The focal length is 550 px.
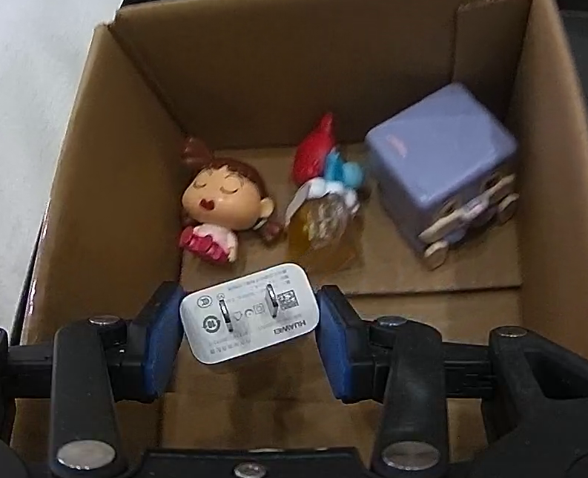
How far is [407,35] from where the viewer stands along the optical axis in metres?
0.168

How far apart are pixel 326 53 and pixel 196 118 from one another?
2.39 inches

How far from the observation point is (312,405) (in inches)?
7.69

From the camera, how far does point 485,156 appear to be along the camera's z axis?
0.565 ft

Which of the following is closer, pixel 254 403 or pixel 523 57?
pixel 523 57

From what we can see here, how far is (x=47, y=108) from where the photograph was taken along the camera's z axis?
0.283m

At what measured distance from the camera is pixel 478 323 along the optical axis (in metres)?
0.192

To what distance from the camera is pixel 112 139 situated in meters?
0.174

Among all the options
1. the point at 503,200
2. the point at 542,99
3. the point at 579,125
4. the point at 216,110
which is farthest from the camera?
the point at 216,110

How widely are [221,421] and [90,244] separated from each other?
0.273 feet

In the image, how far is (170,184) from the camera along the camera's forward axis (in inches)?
8.22

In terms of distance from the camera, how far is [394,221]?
8.13 inches

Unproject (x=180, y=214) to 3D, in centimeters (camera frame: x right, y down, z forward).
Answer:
(-4.4, -0.9, 21.5)

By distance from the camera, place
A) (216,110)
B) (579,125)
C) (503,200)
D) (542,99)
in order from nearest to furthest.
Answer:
(579,125) → (542,99) → (503,200) → (216,110)

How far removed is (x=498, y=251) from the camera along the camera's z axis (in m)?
0.196

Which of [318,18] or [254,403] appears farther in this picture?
[254,403]

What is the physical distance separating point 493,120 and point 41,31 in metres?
0.280

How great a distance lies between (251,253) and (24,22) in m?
0.240

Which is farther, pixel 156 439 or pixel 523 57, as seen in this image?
pixel 156 439

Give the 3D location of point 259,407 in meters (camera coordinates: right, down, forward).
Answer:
(-0.012, 0.062, 0.198)

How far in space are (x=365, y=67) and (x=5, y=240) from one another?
19.6 cm

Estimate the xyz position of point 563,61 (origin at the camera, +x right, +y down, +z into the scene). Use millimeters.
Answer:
(74, -46, 133)

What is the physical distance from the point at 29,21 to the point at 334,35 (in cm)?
25.0
